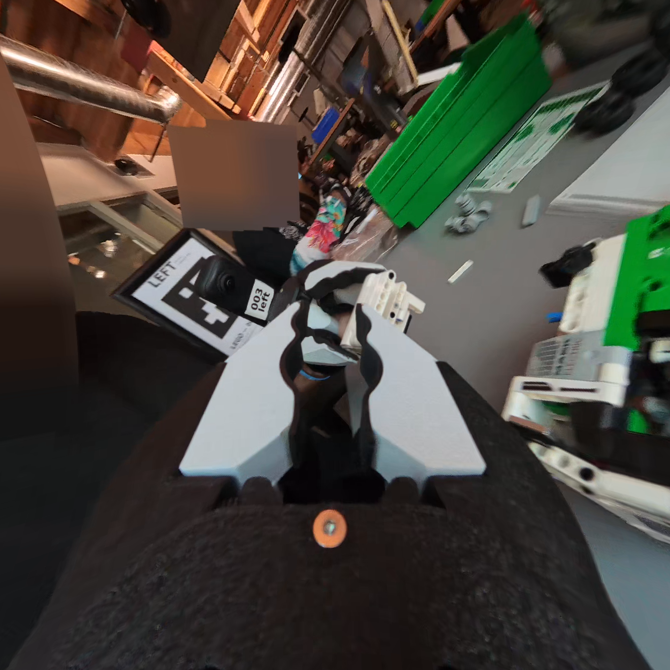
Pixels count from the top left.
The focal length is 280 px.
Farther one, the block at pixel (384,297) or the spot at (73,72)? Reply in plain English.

For the block at pixel (384,297) versus the spot at (73,72), the deeper object is the spot at (73,72).

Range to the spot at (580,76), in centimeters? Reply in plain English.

Along the camera's viewing axis, the spot at (580,76) is 36.9 centimeters out.

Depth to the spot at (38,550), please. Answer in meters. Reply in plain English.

The camera is separated from the spot at (38,550) by 0.190 meters.

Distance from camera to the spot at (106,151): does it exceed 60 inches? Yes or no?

Yes

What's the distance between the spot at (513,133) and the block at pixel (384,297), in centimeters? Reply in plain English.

The vector from the spot at (513,133) to the block at pixel (384,297) has a length of 44.4 centimeters.

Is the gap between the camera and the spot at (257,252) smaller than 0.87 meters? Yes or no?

No

